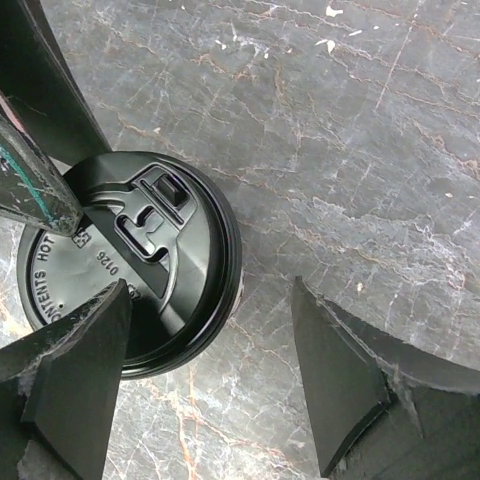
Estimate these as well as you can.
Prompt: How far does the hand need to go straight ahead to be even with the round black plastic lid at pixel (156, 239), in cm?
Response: approximately 1.8 centimeters

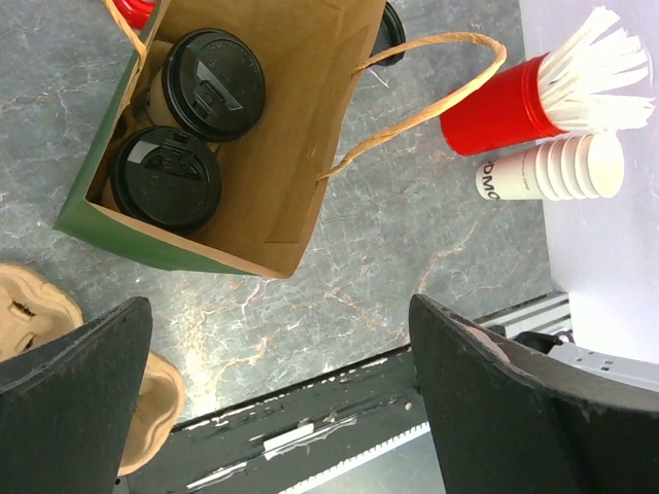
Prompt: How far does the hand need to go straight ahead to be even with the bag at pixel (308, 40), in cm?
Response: approximately 26.8 centimeters

